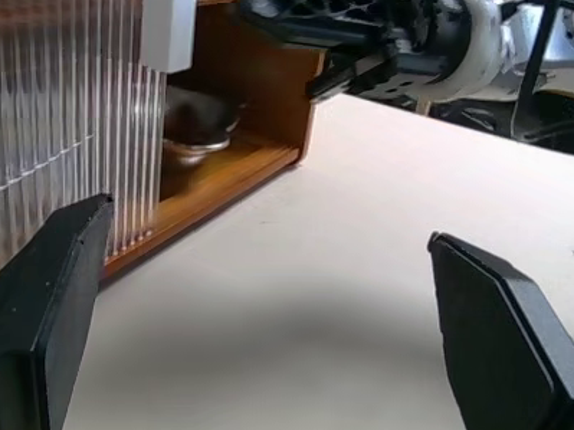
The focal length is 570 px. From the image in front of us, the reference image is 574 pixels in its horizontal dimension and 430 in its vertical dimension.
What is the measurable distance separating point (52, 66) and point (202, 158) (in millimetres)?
222

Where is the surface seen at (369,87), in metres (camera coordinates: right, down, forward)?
(0.040, -0.063, 0.277)

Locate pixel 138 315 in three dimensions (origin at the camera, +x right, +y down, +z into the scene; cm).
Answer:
(-8.2, 5.6, 31.2)

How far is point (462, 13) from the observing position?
0.28 metres

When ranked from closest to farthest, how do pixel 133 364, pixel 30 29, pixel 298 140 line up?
pixel 30 29 → pixel 133 364 → pixel 298 140

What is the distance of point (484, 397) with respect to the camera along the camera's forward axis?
90 mm

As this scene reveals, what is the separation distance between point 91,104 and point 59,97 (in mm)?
20

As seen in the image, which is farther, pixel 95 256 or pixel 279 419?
pixel 279 419

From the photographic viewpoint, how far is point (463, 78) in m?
0.30

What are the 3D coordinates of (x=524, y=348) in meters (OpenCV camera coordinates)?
(0.032, 0.018, 0.080)

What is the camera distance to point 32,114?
0.783ft

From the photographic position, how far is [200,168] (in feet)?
1.46

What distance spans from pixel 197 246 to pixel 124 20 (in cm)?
16.4

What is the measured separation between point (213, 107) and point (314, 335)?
0.741 ft

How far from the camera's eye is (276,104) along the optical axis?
1.655 feet

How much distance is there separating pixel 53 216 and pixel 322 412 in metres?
0.22

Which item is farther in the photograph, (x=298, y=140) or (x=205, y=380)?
(x=298, y=140)

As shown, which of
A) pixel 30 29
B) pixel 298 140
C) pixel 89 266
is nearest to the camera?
pixel 89 266

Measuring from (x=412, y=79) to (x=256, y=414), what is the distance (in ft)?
0.58

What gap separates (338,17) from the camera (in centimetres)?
24.7

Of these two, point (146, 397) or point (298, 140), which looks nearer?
point (146, 397)

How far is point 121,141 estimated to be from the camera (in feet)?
0.97

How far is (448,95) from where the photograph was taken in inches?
12.05
